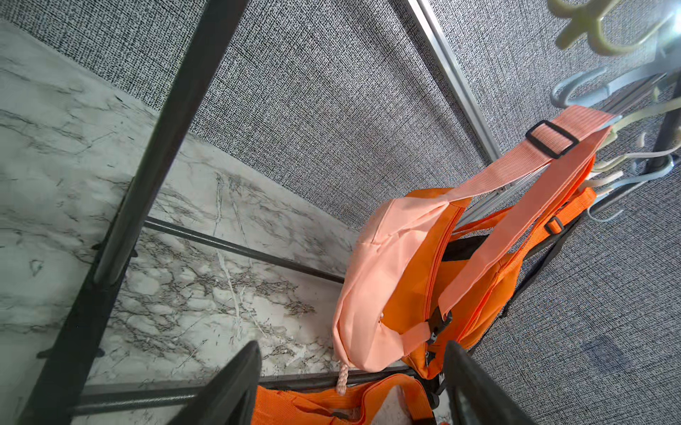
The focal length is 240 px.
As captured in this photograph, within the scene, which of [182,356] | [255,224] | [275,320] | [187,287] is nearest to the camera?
[182,356]

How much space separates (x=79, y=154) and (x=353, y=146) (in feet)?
1.639

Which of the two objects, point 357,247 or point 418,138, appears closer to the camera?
point 357,247

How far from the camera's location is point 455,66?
534mm

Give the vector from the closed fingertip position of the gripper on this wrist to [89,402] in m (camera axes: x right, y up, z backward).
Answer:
(-0.203, -0.086, -0.091)

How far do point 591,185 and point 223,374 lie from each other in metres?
0.529

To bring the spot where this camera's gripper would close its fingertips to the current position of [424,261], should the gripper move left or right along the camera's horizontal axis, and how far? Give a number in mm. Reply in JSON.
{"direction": "right", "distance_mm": 119}

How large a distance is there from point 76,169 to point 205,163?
181 mm

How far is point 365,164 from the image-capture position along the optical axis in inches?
26.81

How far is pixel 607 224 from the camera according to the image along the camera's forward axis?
2.164 feet

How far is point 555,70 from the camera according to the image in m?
0.624

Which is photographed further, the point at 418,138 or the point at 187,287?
the point at 418,138

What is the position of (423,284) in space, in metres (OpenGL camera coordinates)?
(0.118, -0.101, -0.374)

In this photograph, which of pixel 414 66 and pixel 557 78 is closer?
pixel 414 66

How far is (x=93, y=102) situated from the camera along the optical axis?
0.353 metres

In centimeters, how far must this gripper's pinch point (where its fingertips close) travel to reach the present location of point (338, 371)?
34.7

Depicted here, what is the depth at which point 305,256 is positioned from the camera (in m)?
0.503

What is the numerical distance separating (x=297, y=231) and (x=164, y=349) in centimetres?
31.4

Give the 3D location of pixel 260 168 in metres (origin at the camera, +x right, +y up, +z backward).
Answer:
(-0.220, 0.115, -0.602)

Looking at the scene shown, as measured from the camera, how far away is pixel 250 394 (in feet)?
0.277

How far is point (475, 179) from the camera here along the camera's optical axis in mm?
290

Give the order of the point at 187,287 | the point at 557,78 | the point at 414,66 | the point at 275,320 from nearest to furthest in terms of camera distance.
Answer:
the point at 187,287, the point at 275,320, the point at 414,66, the point at 557,78

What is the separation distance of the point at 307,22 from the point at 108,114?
1.194 feet

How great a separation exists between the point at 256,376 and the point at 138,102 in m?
0.531

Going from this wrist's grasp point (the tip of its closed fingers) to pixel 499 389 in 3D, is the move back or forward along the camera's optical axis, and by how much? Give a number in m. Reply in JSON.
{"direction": "back", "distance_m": 0.026}

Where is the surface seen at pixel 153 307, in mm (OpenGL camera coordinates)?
(-210, -92, -256)

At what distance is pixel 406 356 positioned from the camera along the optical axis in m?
0.405
